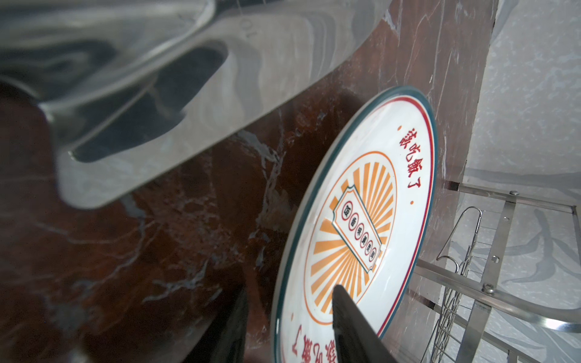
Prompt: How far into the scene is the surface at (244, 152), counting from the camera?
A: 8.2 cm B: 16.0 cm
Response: A

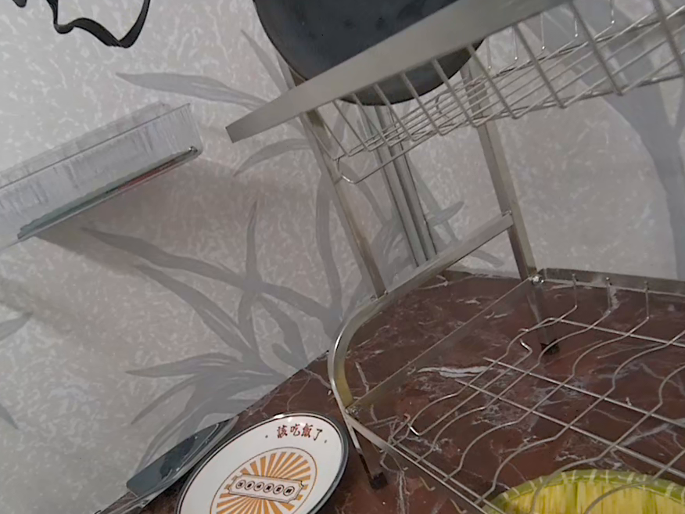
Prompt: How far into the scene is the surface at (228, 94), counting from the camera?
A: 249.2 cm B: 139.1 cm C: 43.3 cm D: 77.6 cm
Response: D

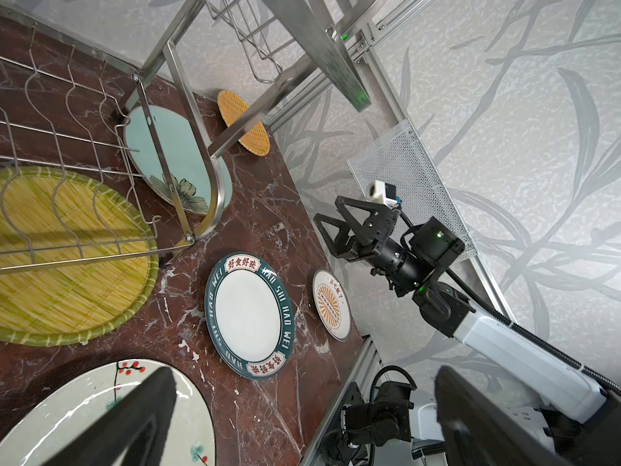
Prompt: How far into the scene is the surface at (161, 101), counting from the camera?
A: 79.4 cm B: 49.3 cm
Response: B

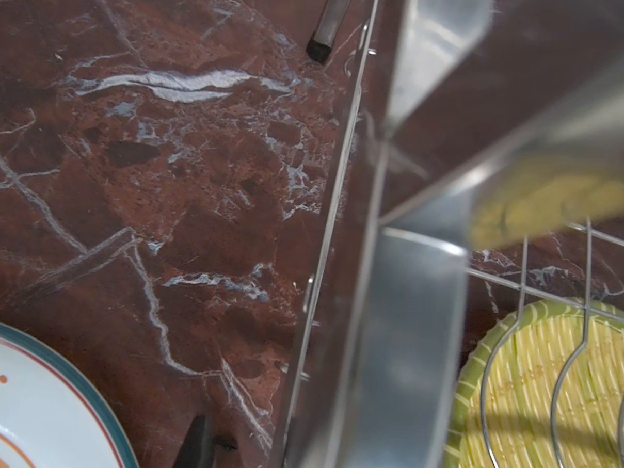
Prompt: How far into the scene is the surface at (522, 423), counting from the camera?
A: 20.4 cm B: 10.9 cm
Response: A

